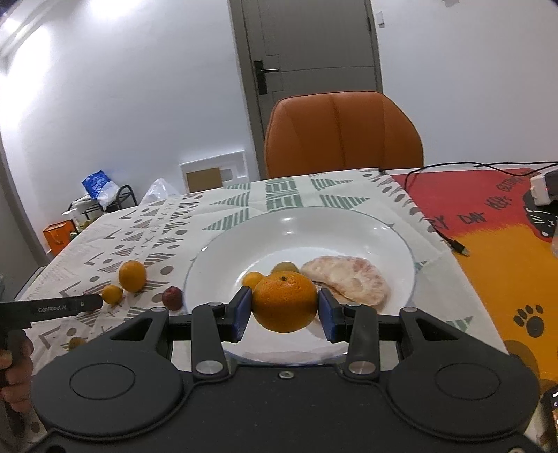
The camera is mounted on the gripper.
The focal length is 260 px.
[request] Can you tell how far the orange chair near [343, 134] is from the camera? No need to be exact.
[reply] 29 inches
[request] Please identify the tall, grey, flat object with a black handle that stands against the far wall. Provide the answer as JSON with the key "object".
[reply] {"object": "door"}
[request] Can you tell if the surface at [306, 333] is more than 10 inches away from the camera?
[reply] No
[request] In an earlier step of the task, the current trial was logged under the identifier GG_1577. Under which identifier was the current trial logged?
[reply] The current trial was logged under the identifier GG_1577.
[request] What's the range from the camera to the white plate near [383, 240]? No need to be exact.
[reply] 10 inches
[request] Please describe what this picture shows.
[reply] The picture shows a black gripper at a round orange fruit above a large white bowl containing other fruit, on a table with a patterned covering, with an orange chair and a grey door behind it.
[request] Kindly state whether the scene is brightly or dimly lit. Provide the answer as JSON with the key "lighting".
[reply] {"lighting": "bright"}
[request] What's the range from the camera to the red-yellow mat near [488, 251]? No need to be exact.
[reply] 10 inches
